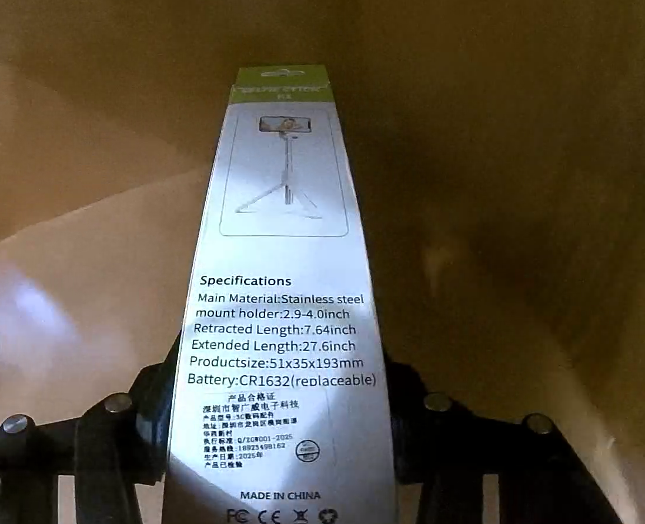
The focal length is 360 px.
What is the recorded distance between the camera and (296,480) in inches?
2.68

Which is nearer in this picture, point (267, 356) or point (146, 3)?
point (267, 356)

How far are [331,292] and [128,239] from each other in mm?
192

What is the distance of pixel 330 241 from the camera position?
114 millimetres

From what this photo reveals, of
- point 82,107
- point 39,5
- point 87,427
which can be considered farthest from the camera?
point 82,107

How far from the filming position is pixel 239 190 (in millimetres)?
125

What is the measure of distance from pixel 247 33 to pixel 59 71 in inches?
5.48

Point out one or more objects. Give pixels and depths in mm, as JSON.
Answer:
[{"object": "selfie-stick box", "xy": [286, 316], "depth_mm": 95}]

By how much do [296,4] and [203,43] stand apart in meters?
0.071

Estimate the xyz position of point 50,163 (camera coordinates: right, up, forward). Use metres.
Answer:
(-0.216, 0.077, 0.222)

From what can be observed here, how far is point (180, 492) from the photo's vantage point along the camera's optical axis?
6.3 centimetres

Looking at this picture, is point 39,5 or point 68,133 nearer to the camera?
point 39,5

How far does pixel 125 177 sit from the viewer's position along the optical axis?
0.256m

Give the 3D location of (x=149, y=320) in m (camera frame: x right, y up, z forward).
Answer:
(-0.097, -0.035, 0.188)

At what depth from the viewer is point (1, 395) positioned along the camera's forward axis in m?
0.147

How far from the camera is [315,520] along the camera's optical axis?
62 millimetres

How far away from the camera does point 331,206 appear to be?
0.124 m

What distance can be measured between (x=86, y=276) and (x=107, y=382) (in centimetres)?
9.0
